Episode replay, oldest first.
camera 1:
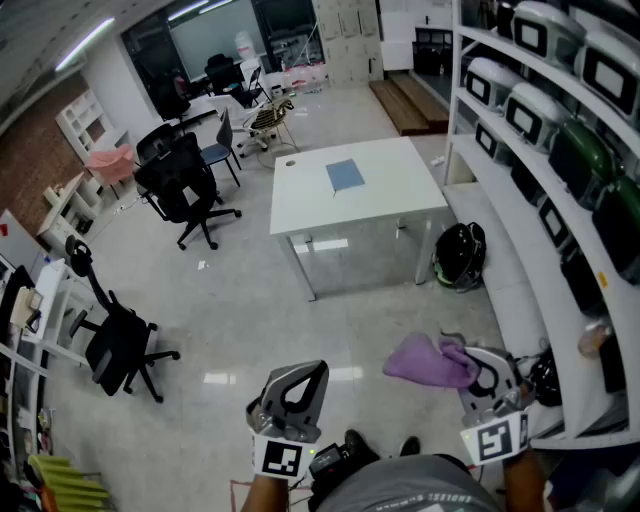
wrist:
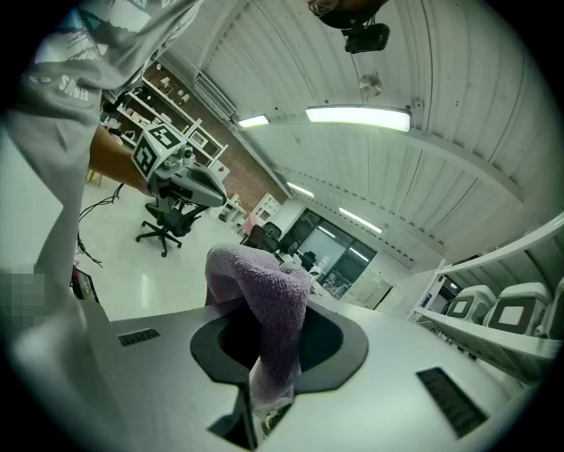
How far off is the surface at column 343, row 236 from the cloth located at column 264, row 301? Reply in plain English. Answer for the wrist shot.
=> From the cloth located at column 264, row 301 to the surface at column 343, row 236 it is 533 centimeters.
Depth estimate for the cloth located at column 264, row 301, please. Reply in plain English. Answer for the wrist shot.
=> Along the camera's viewing axis, the cloth located at column 264, row 301 is 7 centimeters out.
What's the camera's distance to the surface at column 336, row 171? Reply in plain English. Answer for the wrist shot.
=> Looking through the camera, the surface at column 336, row 171 is about 272 centimeters away.
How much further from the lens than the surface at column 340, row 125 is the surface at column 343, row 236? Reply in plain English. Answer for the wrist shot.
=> The range offset of the surface at column 343, row 236 beyond the surface at column 340, row 125 is 356 centimeters.
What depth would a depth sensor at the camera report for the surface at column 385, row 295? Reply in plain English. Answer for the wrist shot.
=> The camera sees the surface at column 385, row 295 at a depth of 301 centimeters.
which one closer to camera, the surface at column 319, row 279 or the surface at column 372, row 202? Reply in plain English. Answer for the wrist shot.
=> Of the surface at column 319, row 279 and the surface at column 372, row 202, the lower depth value goes to the surface at column 372, row 202.
